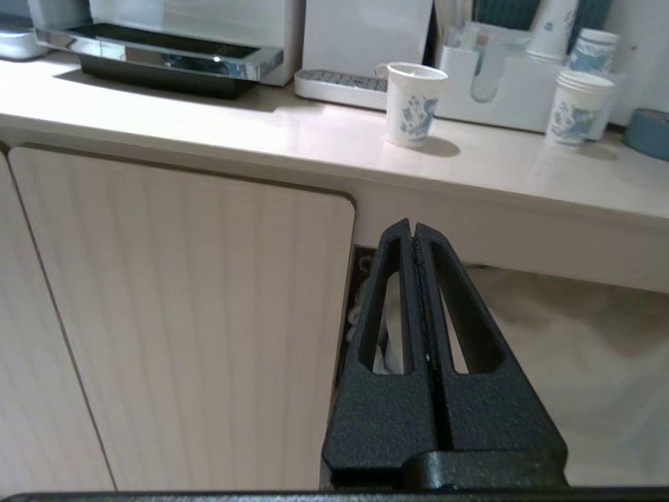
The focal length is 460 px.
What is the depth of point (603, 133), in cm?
78.5
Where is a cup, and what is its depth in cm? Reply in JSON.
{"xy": [417, 82], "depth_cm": 52.5}
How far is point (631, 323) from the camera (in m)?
0.808
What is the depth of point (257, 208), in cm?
52.9
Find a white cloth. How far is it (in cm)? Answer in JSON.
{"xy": [637, 358], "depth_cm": 77.6}
